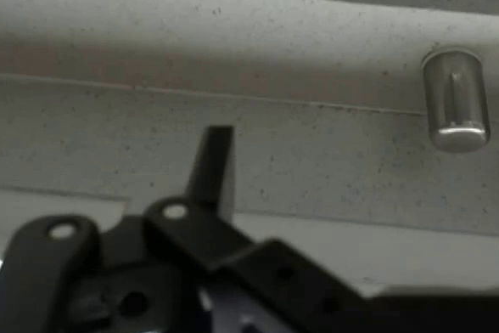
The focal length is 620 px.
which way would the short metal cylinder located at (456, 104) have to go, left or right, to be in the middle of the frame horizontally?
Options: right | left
left
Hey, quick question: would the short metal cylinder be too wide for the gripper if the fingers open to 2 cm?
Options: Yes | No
Yes
